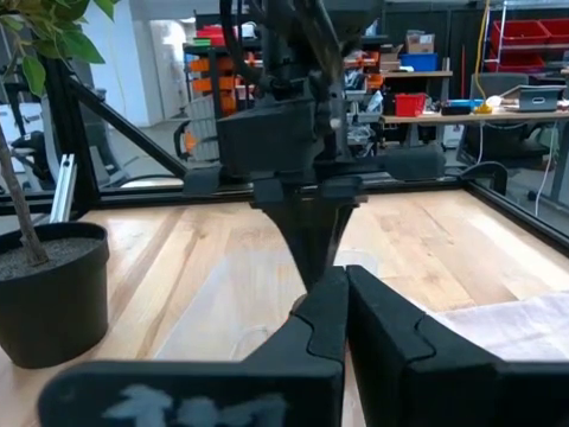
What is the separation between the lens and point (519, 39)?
3.39 m

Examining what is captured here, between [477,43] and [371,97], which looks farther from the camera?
[477,43]

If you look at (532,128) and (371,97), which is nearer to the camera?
(371,97)

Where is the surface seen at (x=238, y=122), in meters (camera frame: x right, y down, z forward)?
(-0.024, -0.048, 0.206)

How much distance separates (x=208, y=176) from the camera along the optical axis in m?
0.28

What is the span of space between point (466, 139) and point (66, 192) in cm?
289.8

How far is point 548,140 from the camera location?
2878 millimetres

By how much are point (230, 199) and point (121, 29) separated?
183.90 inches

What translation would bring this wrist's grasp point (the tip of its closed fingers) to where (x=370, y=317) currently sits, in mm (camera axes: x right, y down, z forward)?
(0, 1, -33)

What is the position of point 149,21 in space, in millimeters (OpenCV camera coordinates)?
(-1576, -2251, 4587)

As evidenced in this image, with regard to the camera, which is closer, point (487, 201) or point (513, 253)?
point (513, 253)

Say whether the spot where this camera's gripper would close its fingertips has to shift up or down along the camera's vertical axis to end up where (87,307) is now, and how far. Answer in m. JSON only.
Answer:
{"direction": "down", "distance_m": 0.066}

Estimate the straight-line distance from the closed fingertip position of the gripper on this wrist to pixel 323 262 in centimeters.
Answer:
16.0

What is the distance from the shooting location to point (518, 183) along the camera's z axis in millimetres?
3275

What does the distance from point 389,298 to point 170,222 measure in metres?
0.62

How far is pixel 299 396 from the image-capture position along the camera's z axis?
0.04 meters

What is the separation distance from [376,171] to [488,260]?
0.32 m

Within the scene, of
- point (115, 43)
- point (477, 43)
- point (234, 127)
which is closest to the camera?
point (234, 127)

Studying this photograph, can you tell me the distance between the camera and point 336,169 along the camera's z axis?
0.828ft

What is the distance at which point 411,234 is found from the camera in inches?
22.10

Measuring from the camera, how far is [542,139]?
291.0 cm

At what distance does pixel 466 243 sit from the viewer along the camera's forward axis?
52.0 centimetres

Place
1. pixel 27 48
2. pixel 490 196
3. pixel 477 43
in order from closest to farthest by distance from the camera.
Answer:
pixel 27 48
pixel 490 196
pixel 477 43

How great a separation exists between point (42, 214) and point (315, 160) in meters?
0.69

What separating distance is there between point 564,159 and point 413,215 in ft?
9.30

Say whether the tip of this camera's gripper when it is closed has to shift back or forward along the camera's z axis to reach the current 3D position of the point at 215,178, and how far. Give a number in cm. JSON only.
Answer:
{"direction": "forward", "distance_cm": 17.0}

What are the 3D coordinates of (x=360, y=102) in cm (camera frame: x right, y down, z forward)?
(45.2, -65.1, 223.2)
